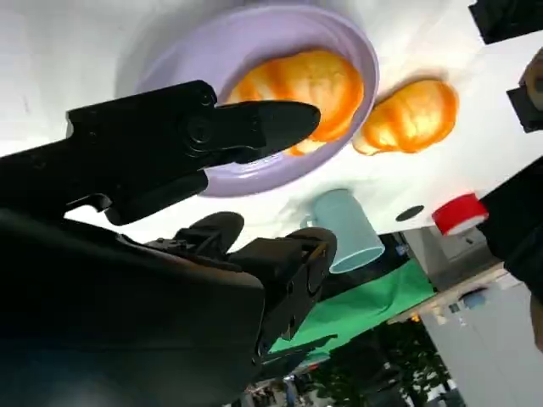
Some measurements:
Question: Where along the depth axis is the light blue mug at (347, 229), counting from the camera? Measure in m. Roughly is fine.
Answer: 0.43 meters.

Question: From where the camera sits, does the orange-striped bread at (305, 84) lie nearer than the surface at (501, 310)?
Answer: Yep.

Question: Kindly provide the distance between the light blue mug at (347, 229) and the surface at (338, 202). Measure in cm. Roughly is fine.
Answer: 4 centimeters.

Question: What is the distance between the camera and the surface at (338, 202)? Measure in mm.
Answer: 450 millimeters.

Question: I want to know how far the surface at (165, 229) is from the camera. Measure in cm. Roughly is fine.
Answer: 41 centimeters.

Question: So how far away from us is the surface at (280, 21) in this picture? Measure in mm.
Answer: 209 millimeters.

